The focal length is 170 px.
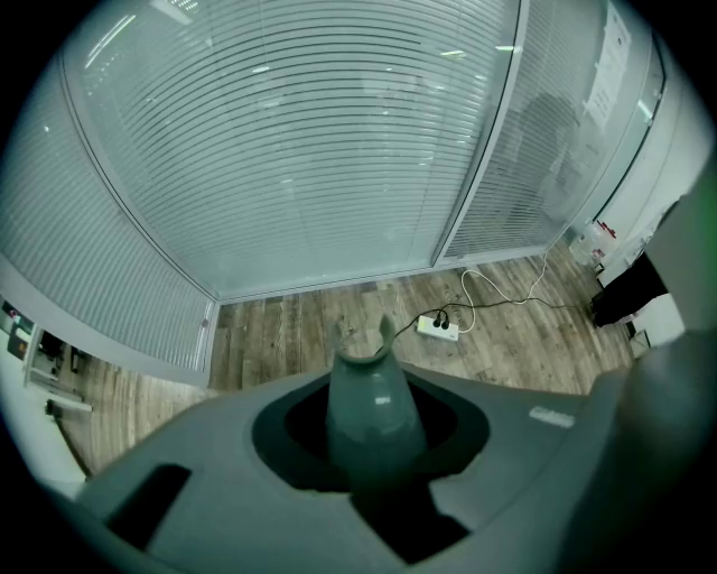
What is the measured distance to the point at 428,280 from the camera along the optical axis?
3.139 feet

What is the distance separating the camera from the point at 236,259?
2.175ft

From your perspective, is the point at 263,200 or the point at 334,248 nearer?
the point at 263,200

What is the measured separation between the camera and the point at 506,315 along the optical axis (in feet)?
2.69

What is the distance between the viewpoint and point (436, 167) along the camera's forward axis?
19.45 inches

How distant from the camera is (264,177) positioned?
425mm

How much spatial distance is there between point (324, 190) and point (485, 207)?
745 mm

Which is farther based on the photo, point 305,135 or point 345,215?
point 345,215

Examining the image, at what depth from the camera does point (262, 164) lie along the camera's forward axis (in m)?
0.39

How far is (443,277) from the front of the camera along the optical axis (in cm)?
97.1

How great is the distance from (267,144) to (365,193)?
1.131ft

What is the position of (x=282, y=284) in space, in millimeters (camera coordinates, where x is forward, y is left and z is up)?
(876, 425, 7)

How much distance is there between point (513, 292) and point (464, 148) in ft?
3.18

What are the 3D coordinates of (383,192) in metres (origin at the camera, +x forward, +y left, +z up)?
(0.554, -0.081, 0.331)

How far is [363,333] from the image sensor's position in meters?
0.79

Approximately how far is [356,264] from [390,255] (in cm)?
18.0

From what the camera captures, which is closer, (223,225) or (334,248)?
(223,225)

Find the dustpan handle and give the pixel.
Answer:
[373,396]
